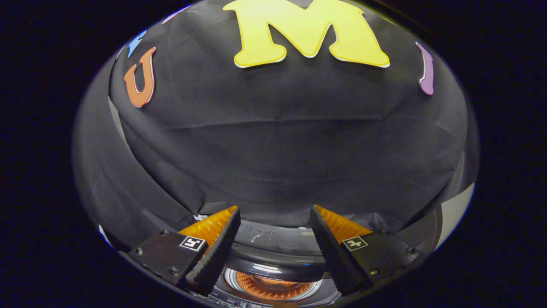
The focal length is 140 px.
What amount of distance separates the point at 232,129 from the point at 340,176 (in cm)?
37.3

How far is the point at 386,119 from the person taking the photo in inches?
10.18

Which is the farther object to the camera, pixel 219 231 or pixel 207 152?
pixel 207 152

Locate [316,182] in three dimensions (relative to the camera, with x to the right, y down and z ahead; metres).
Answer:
(0.135, 0.107, 0.455)

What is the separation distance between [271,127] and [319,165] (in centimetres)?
19.4

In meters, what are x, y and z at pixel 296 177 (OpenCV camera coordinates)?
(0.063, 0.084, 0.452)

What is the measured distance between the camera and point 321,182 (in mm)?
449

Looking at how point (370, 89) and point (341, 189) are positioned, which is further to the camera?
point (341, 189)

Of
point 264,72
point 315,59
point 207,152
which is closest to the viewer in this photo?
point 315,59

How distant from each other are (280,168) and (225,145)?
19.3 cm

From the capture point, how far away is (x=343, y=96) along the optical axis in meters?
0.24

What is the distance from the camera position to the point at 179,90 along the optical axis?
271 millimetres

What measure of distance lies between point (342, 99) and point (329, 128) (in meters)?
0.09

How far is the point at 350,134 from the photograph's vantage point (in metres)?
0.31

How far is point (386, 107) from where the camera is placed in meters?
0.23

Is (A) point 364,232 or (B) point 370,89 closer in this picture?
(A) point 364,232

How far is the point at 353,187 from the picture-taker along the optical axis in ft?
1.46

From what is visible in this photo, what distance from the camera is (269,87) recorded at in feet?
0.85

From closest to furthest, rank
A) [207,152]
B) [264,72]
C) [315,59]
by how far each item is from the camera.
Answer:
1. [315,59]
2. [264,72]
3. [207,152]

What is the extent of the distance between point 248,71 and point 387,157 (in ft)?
1.56

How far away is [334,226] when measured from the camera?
0.10 m

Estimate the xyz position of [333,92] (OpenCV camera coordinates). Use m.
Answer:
(0.119, -0.152, 0.243)

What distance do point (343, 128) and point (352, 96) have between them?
0.10 metres
